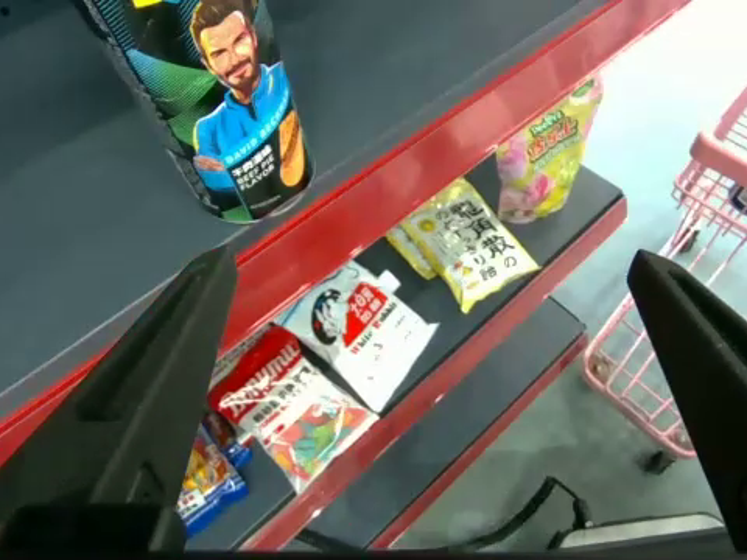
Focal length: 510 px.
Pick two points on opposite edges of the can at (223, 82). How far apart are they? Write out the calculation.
True size ≈ 5.7 cm
Endpoints: (157, 119), (279, 52)
Size in pixels = sqrt((279 - 157)^2 + (119 - 52)^2) = 139 px
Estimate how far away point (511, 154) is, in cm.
64.4
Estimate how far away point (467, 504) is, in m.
1.002
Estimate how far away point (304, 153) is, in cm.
25.4
